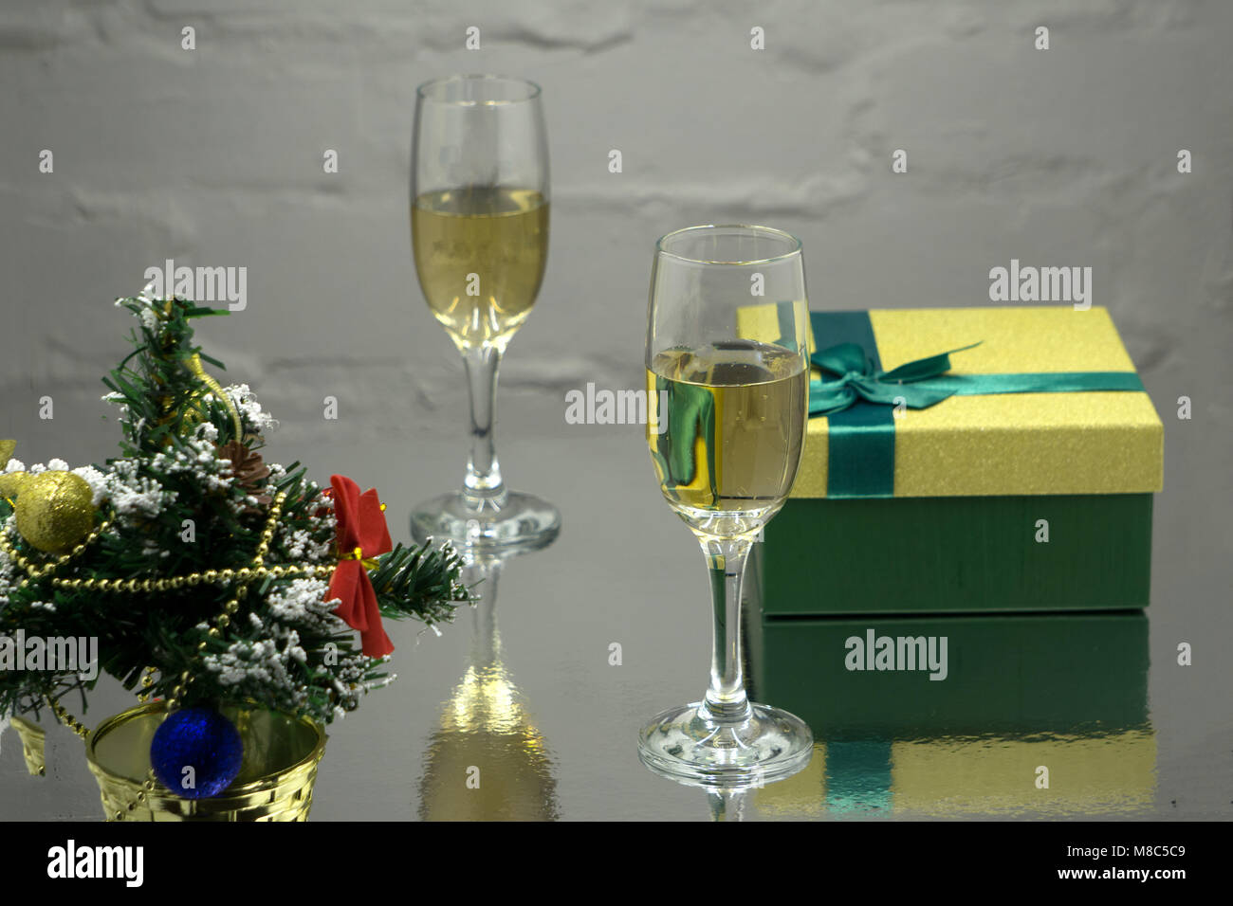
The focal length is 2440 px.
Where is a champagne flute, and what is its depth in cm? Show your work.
Location: (727, 467)
Endpoints: (727, 226), (727, 788)
Size in pixels = 788 − 226 = 562 px
Real size ≈ 19.5 cm
Distance from the camera = focal length × real size ÷ size in pixels = 2440 × 19.5 ÷ 562 = 84.7 cm
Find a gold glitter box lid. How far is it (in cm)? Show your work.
Location: (1010, 421)
Endpoints: (810, 421), (1158, 417)
Size in pixels = √((1158 − 810)² + (421 − 417)²) = 348 px
Real size ≈ 13.9 cm
Distance from the camera = focal length × real size ÷ size in pixels = 2440 × 13.9 ÷ 348 = 97.5 cm
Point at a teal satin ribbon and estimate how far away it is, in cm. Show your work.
Location: (908, 388)
Endpoints: (809, 409), (1137, 375)
Size in pixels = √((1137 − 809)² + (409 − 375)²) = 330 px
Real size ≈ 13.6 cm
Distance from the camera = focal length × real size ÷ size in pixels = 2440 × 13.6 ÷ 330 = 100.6 cm
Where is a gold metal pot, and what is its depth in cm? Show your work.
Location: (242, 800)
Endpoints: (91, 768), (316, 768)
Size in pixels = 316 − 91 = 225 px
Real size ≈ 7.9 cm
Distance from the camera = focal length × real size ÷ size in pixels = 2440 × 7.9 ÷ 225 = 85.7 cm
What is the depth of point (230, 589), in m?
0.84
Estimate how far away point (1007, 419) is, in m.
0.98
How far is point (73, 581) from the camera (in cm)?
84.6
